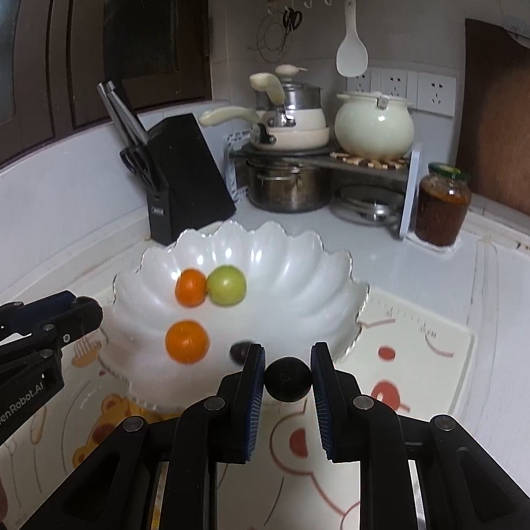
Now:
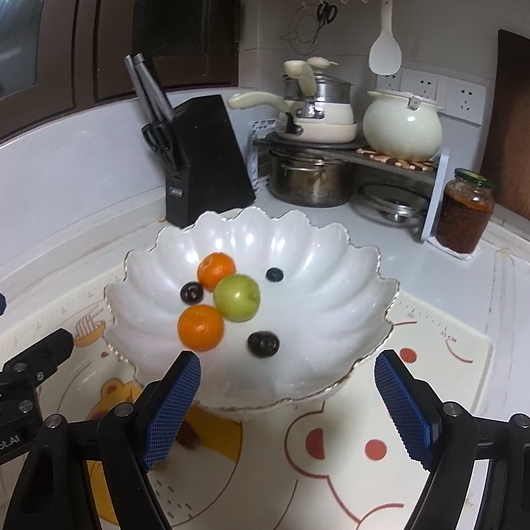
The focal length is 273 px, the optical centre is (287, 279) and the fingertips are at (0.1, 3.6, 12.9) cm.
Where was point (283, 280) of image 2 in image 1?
[263, 290]
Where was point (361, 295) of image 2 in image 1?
[336, 299]
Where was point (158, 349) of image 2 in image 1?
[149, 364]
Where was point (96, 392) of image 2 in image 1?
[97, 408]
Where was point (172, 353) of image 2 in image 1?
[163, 368]
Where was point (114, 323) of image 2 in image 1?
[108, 343]
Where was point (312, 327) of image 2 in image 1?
[291, 332]
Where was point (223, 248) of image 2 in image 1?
[204, 264]
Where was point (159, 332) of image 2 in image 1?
[149, 348]
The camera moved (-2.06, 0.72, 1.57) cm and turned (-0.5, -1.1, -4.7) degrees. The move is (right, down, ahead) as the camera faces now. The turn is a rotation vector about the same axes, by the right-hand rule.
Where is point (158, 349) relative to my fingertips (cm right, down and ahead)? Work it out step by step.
In image 1: (149, 364)
Lens distortion: too large to triangulate
Depth by eye ≈ 23.7 cm
Right of the camera ≈ -12.5 cm
Down from the camera ≈ 6.7 cm
From the fingertips = (right, down, depth) - fingertips = (-12.5, 6.7, 23.7) - (0.1, 3.6, 12.9) = (-12.6, 3.1, 10.8) cm
Between the fingers? no
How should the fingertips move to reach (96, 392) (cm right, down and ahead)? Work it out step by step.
In image 1: (97, 408)
Lens distortion: too large to triangulate
Depth by eye ≈ 20.7 cm
Right of the camera ≈ -19.2 cm
Down from the camera ≈ 11.3 cm
From the fingertips = (right, down, depth) - fingertips = (-19.2, 11.3, 20.7) - (0.1, 3.6, 12.9) = (-19.3, 7.7, 7.8) cm
Between the fingers? no
